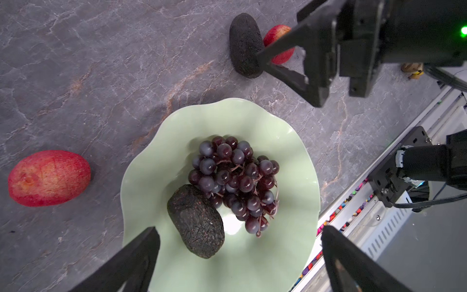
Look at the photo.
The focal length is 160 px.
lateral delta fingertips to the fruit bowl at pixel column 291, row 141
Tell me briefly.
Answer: About 0.077m right, I think.
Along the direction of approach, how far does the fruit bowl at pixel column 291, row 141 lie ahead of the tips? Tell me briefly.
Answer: Looks like 0.136m.
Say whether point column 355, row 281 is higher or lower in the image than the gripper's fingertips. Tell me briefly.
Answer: Point column 355, row 281 is lower in the image.
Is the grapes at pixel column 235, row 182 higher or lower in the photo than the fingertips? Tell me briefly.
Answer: The grapes at pixel column 235, row 182 is higher in the photo.
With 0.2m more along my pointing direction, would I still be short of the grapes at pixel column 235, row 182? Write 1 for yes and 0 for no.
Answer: 0
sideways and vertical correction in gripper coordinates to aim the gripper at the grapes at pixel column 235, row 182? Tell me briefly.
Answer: Shift 0.002m right and 0.039m down.
